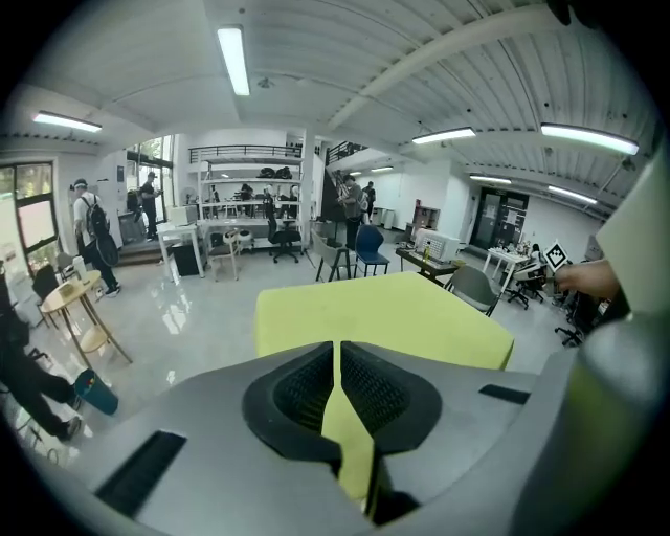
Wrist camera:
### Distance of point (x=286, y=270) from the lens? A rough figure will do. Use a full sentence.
The estimated depth of point (x=286, y=270) from the camera is 111 inches.

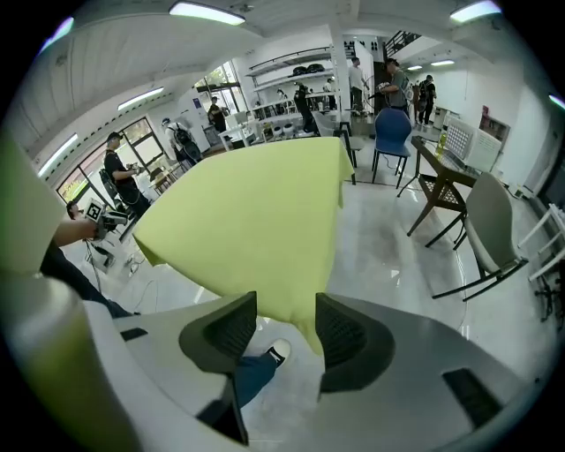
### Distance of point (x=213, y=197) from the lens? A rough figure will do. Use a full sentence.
The estimated depth of point (x=213, y=197) from the camera is 16 inches.

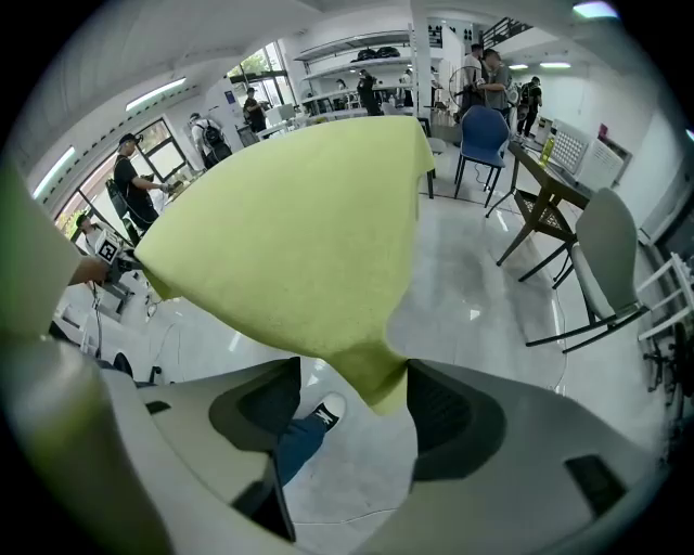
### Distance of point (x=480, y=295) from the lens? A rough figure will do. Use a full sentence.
The estimated depth of point (x=480, y=295) from the camera is 38 inches.

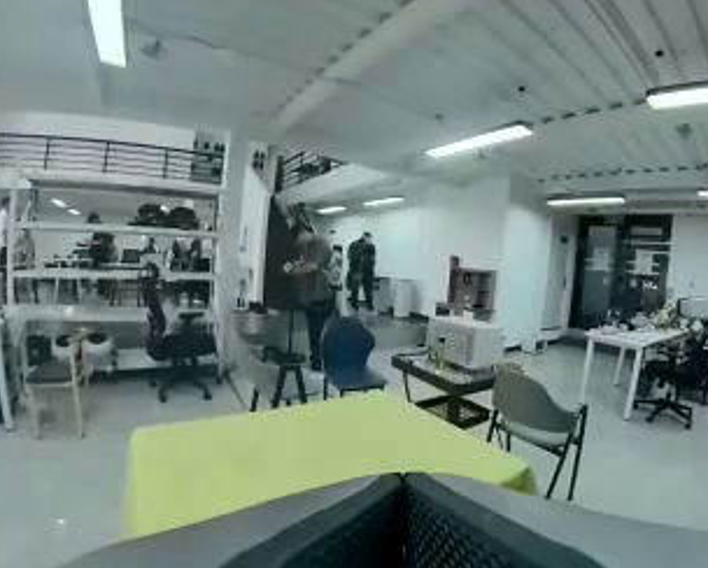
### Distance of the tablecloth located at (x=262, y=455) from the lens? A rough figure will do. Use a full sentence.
The estimated depth of the tablecloth located at (x=262, y=455) from the camera is 34 inches.

